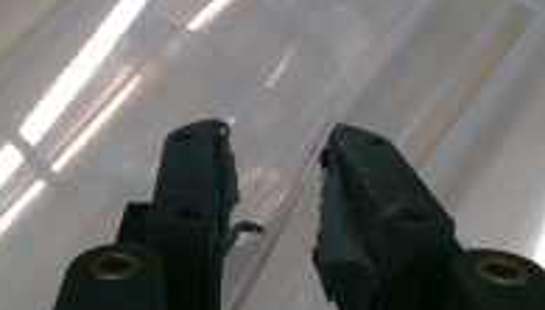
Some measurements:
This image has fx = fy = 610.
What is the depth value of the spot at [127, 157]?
Around 27.3 cm
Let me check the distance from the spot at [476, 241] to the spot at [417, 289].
Around 20.5 cm
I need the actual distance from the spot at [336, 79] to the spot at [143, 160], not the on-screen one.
Around 10.0 cm
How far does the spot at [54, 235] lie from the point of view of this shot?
Around 25.9 cm
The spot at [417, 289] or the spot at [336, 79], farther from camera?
The spot at [336, 79]
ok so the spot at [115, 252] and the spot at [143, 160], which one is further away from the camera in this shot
The spot at [143, 160]
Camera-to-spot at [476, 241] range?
Around 27.3 cm
